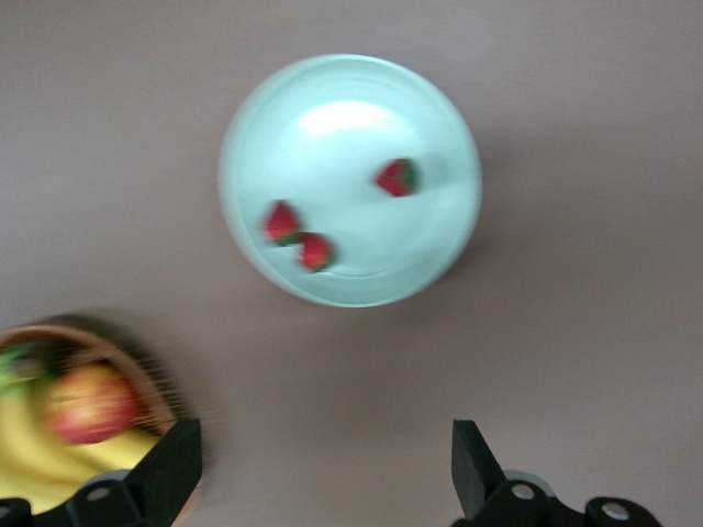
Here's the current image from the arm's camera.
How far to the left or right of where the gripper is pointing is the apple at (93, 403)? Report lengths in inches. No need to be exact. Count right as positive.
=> -9
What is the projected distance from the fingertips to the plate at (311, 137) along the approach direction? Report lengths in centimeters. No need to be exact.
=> 19
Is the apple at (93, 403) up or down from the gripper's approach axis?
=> down
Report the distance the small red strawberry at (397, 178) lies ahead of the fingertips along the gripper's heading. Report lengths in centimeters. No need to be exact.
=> 16
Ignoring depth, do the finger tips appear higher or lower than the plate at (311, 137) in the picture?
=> lower
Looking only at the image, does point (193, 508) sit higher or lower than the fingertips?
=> lower
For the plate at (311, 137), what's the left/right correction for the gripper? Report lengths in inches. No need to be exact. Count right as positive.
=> -1
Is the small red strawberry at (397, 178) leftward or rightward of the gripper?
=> right
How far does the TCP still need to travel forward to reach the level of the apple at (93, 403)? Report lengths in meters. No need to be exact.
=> 0.22
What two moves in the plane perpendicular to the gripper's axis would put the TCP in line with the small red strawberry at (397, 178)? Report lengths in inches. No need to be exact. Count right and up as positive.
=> 2, 5
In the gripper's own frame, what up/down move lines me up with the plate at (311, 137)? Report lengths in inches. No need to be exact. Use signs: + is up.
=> 6
